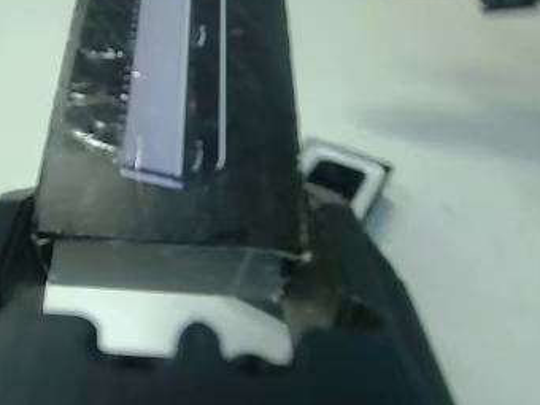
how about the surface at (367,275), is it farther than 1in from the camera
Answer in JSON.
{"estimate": true}

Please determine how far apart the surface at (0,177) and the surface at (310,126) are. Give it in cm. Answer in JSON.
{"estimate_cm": 21.2}

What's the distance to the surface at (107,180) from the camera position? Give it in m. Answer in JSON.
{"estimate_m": 0.091}

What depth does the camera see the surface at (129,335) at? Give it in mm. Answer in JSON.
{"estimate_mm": 217}

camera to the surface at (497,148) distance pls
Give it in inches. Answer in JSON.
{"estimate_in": 13.7}

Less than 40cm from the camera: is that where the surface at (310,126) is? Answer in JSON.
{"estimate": true}

